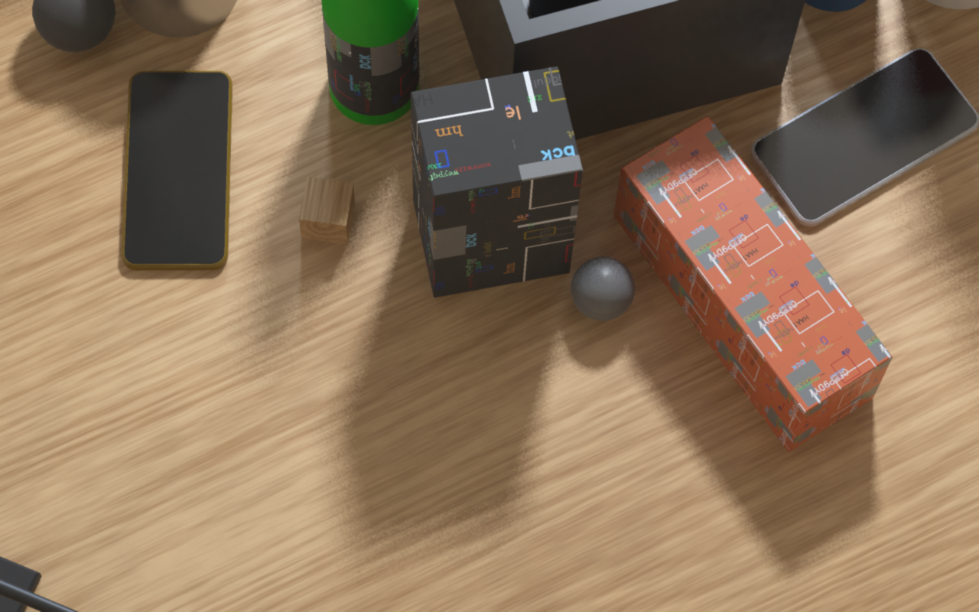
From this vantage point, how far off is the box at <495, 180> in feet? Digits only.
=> 5.1
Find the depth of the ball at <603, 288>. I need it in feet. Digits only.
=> 5.5
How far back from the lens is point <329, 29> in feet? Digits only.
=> 5.4
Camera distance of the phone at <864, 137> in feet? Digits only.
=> 5.7
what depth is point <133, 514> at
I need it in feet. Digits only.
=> 5.4
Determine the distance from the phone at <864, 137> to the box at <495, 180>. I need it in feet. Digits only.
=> 1.1
